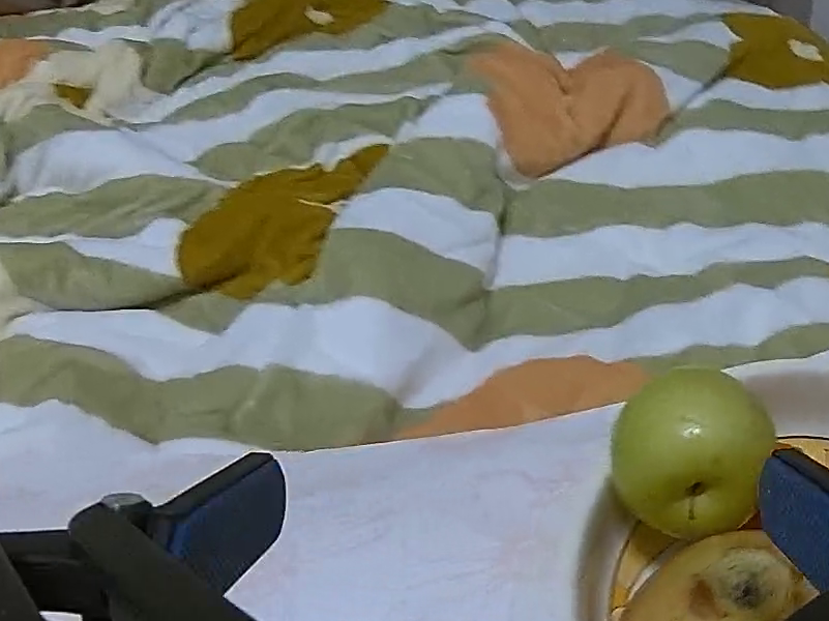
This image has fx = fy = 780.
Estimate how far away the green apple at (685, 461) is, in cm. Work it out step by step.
Real span ≈ 5.3 cm
Edge pixels: (664, 535), (713, 369)
Span in the image = sqrt((713 - 664)^2 + (535 - 369)^2) = 173 px
Distance from the camera = focal length * real span / span in the image = 780 * 5.3 / 173 = 23.9 cm
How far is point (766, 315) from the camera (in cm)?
54.9
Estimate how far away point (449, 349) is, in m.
0.564
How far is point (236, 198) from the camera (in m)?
0.667
